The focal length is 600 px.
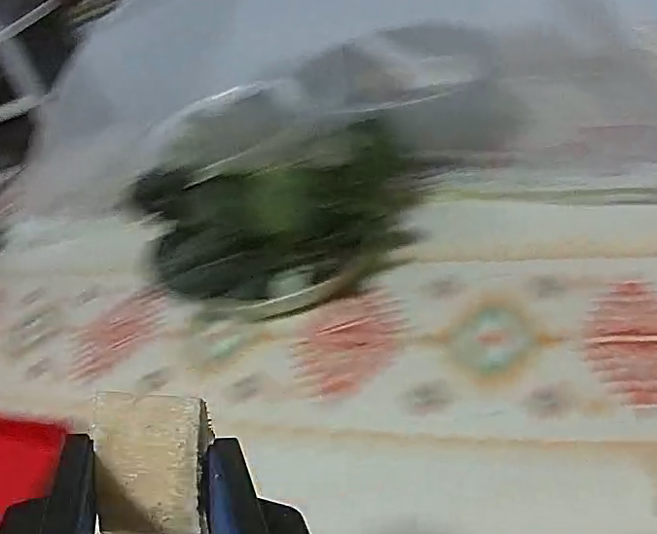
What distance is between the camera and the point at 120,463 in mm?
107

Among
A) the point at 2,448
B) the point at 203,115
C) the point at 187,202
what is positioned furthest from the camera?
the point at 203,115

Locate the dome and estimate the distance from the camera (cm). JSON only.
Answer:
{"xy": [348, 55], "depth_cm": 55.5}

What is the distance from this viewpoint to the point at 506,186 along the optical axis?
0.446 metres

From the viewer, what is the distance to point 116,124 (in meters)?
0.589

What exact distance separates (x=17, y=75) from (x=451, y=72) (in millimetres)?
1290

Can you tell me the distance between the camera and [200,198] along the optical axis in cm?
41.7

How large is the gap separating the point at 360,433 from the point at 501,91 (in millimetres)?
289

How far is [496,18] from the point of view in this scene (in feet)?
1.463

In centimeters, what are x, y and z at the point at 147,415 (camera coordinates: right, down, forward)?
(-3.6, 3.0, 11.3)

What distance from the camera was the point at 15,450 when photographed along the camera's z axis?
356 mm

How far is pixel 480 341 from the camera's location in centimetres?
35.3

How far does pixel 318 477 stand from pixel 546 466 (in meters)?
0.122

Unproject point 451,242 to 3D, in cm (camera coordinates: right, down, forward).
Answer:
(9.0, -1.8, 42.8)

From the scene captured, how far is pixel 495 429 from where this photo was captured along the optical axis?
304mm

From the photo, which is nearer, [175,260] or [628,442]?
[628,442]

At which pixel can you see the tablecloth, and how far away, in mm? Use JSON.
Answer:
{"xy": [494, 338], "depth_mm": 352}

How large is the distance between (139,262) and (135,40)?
23.9 centimetres

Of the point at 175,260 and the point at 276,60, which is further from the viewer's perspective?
the point at 276,60
